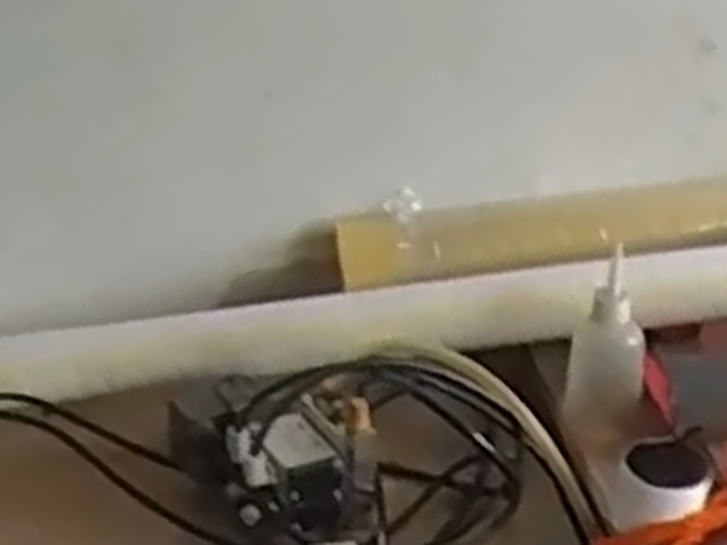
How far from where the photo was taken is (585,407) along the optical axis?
2.791 ft

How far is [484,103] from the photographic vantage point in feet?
3.454

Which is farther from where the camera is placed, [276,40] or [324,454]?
[276,40]

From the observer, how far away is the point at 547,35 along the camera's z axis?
3.381 ft

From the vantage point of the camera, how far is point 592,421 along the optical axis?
2.767ft

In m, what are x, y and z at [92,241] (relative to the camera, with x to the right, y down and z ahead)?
(-0.228, -0.026, 1.120)

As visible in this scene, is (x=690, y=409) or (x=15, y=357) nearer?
(x=690, y=409)

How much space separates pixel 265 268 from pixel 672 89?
1.205 ft

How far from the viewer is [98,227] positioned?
1.109 m

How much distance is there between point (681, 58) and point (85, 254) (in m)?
0.519

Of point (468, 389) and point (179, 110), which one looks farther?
point (179, 110)

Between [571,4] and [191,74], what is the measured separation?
297mm

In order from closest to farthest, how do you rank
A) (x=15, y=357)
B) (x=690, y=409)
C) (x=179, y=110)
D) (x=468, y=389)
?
(x=690, y=409) < (x=468, y=389) < (x=15, y=357) < (x=179, y=110)

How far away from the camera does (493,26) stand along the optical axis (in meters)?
1.010

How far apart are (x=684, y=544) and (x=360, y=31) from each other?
44.4 cm

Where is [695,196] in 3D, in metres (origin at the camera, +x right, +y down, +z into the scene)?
(0.252, -0.057, 0.996)

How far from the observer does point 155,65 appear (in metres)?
0.952

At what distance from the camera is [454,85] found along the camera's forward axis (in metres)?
1.030

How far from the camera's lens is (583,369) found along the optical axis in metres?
0.853

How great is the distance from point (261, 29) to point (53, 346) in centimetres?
26.4

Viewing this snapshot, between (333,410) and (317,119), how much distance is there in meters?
0.292

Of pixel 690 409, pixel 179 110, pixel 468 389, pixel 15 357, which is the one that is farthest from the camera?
pixel 179 110

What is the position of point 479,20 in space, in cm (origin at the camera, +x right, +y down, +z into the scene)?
(8.8, -19.0, 100.4)
